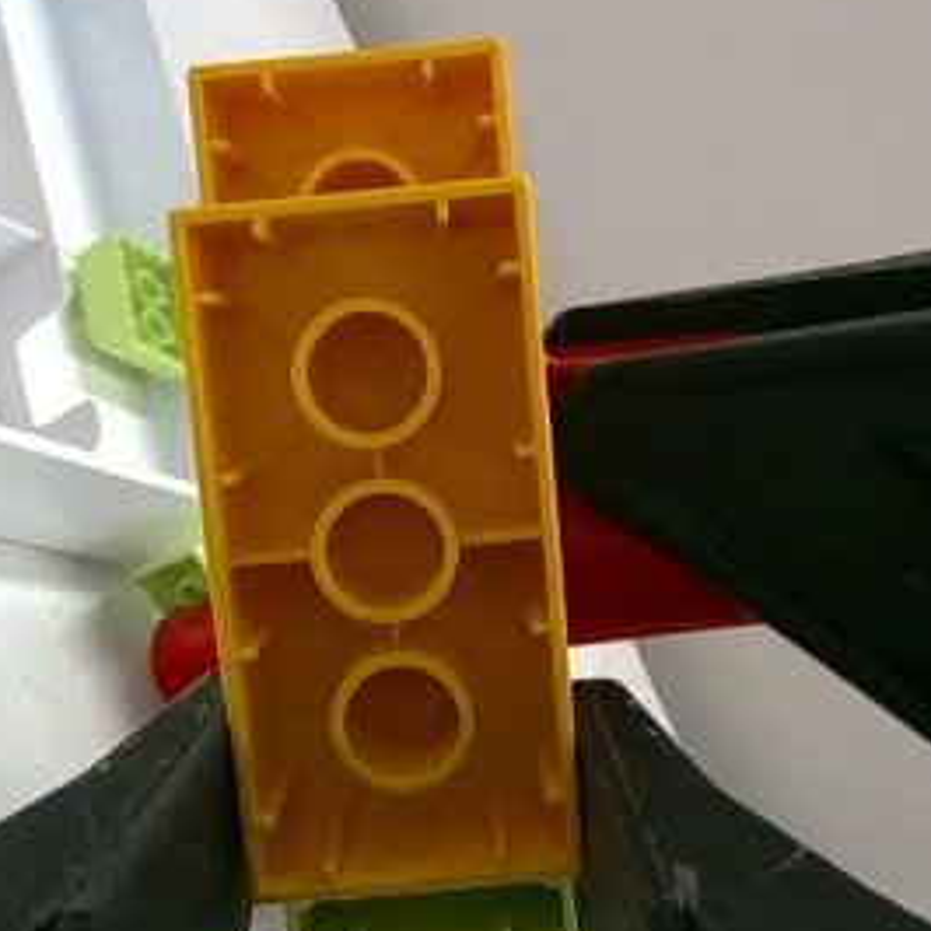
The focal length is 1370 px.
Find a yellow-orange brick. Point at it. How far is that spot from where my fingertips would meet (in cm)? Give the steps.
Where the fingertips would meet: pixel (435, 704), depth ~ 14.9 cm
Yellow-orange brick: pixel (383, 551), depth ~ 12.7 cm
Ahead = object depth - fingertip depth = 12.7 - 14.9 = -2.2 cm
Right of the fingertips ~ -0.4 cm
Down from the fingertips ~ -1.7 cm
Distance = sqrt(ahead**2 + right**2 + down**2) = sqrt((-2.2)**2 + (-0.4)**2 + (-1.7)**2) = 2.8 cm
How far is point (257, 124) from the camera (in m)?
0.136
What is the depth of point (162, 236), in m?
0.475
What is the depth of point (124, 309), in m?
0.436
